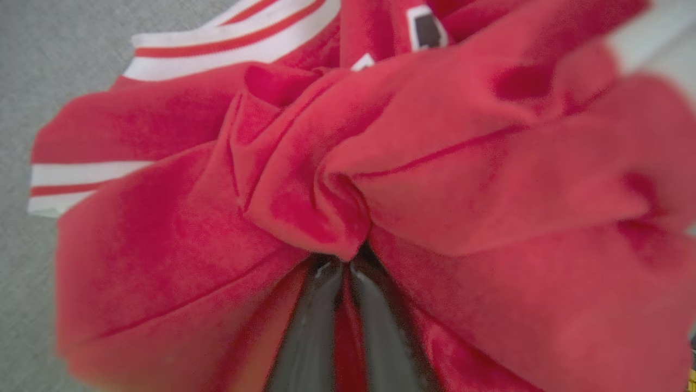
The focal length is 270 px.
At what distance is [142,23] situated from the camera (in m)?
0.127

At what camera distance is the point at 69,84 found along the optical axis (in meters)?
0.123

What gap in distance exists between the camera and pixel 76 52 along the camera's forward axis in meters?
0.125

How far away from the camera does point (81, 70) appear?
124 mm

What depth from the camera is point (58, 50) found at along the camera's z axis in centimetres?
12.6

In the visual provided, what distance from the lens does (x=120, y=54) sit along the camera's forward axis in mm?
125
